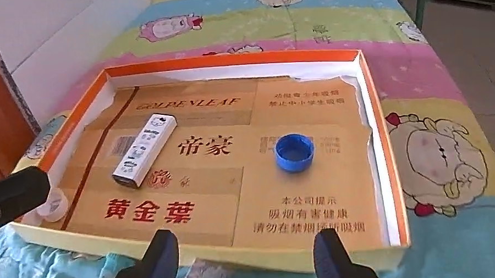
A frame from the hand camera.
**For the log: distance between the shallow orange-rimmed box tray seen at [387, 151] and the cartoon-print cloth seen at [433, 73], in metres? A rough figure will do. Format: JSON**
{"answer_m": 0.19}

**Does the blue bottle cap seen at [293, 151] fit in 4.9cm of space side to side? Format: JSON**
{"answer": true}

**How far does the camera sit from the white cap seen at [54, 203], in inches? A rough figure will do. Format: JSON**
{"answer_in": 10}

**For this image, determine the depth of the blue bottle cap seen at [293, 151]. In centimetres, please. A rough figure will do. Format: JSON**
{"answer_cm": 27}

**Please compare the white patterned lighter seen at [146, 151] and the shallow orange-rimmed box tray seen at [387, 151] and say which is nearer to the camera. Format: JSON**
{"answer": "shallow orange-rimmed box tray"}

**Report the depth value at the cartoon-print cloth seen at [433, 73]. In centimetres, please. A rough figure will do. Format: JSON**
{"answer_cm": 35}

